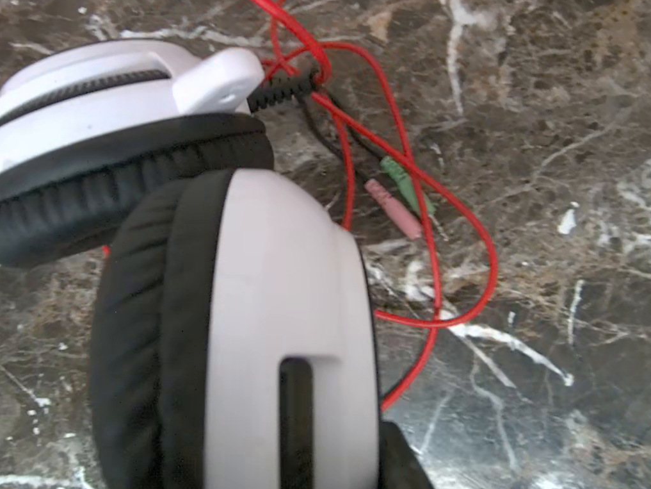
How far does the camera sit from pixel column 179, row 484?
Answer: Approximately 6.5 centimeters.
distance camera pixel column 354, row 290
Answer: 8.7 centimeters.
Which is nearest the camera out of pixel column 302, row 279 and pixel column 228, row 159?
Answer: Pretty sure it's pixel column 302, row 279.
